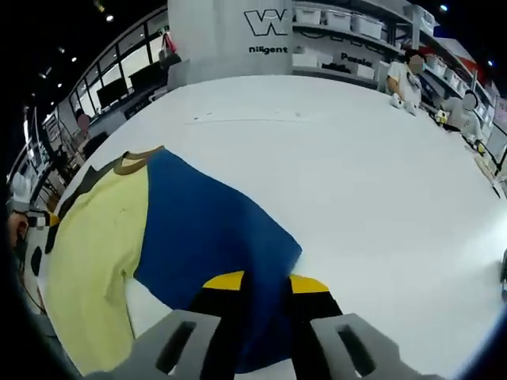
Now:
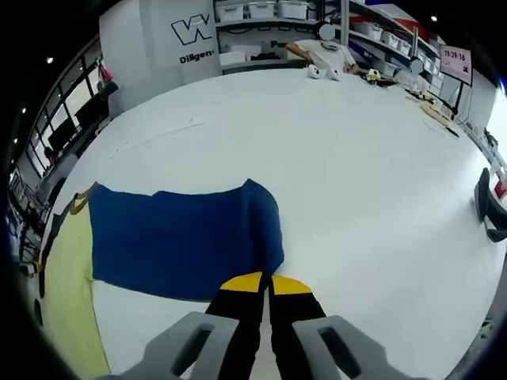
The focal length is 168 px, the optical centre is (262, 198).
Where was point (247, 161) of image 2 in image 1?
[377, 184]
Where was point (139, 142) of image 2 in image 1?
[228, 117]
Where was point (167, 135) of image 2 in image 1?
[270, 121]
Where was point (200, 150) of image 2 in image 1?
[323, 153]
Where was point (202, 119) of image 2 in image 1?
[309, 117]
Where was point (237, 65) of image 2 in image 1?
[308, 69]
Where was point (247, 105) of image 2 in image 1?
[353, 119]
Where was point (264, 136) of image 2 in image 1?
[383, 161]
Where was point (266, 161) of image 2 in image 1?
[393, 191]
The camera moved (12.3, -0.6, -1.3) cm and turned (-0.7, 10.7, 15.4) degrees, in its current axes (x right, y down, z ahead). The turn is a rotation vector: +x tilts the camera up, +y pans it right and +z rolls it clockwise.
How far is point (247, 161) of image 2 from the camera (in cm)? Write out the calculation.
Match in image 1: (377, 184)
Lens distortion: too large to triangulate
Depth: about 21.5 cm
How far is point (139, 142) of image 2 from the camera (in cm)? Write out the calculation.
Match in image 1: (228, 117)
Lens distortion: too large to triangulate
Depth: about 30.5 cm
